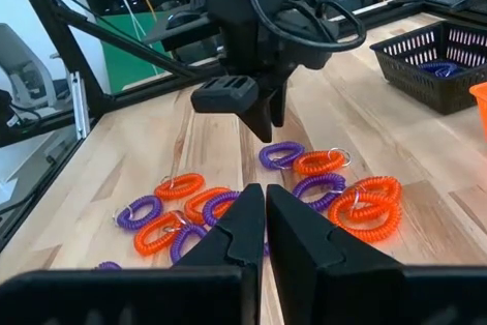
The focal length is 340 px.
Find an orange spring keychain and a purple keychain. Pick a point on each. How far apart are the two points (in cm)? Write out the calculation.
Orange spring keychain: at (174, 189), depth ≈ 40.4 cm
Purple keychain: at (279, 164), depth ≈ 38.2 cm
Offset in the image plane ≈ 12.8 cm
Depth offset = 40.4 - 38.2 = 2.2 cm
Straight-line distance = √(offset in the image plane² + depth offset²) = √(12.8² + 2.2²) = 13.0 cm
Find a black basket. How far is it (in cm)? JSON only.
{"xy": [445, 43], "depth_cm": 45.6}
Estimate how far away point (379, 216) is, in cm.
27.4
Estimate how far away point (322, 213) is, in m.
0.30
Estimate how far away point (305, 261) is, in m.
0.06
